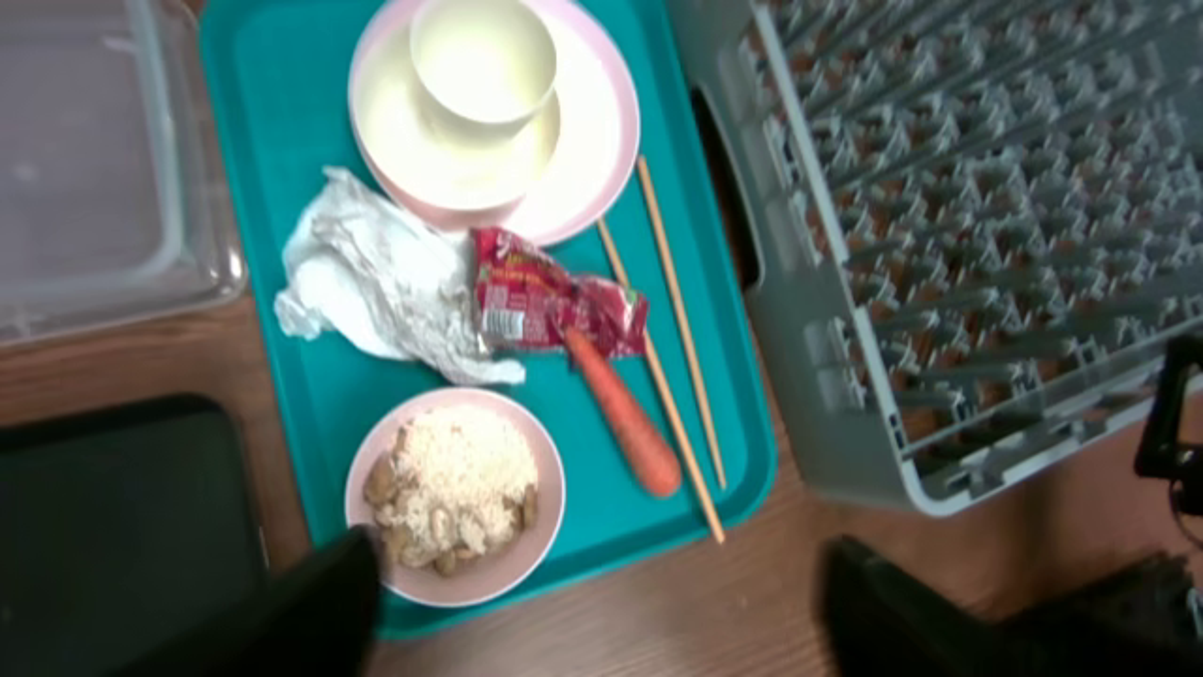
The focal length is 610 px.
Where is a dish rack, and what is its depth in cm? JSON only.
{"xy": [959, 140], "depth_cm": 49.7}
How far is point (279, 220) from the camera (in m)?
0.37
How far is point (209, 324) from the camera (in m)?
0.35
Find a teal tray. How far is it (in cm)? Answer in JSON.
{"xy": [277, 44], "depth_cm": 37.5}
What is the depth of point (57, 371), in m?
0.33
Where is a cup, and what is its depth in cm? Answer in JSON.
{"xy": [482, 46], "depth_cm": 31.8}
